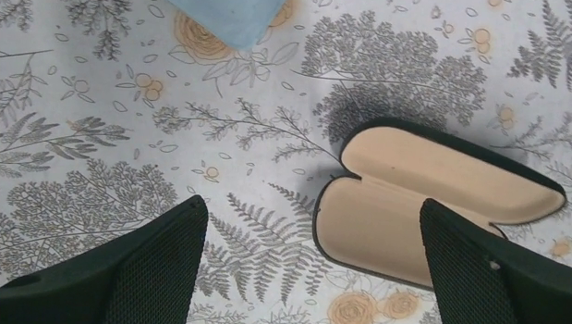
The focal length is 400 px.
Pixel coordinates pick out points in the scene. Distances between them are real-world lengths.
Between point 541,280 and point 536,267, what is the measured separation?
11mm

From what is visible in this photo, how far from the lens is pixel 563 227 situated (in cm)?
30.6

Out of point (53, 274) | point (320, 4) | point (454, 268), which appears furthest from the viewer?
point (320, 4)

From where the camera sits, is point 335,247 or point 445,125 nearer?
point 335,247

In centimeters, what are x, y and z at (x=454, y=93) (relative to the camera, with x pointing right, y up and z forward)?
(11.7, 4.7, 26.6)

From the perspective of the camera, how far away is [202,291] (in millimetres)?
302

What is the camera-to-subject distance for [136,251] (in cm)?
9.7

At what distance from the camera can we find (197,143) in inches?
10.49

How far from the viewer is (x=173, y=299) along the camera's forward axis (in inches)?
4.69

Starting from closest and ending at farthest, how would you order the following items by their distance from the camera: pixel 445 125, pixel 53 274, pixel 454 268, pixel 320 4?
pixel 53 274
pixel 454 268
pixel 320 4
pixel 445 125

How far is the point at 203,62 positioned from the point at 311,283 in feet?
0.588

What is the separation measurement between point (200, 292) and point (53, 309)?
247 millimetres

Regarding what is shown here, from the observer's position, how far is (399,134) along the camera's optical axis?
22.7 cm

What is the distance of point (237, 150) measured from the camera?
0.884ft

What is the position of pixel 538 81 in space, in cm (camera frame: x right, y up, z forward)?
(18.0, 5.8, 26.6)

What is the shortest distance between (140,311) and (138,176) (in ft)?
0.608

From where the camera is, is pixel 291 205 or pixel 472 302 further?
pixel 291 205

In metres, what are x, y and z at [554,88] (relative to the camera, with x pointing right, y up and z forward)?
(0.194, 0.053, 0.268)

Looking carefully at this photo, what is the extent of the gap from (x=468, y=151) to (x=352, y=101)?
0.080 m

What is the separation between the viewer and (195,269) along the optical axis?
14.1cm

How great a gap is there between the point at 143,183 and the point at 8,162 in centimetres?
8.1

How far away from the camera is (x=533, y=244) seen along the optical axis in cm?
30.9

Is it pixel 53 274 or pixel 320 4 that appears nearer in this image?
pixel 53 274
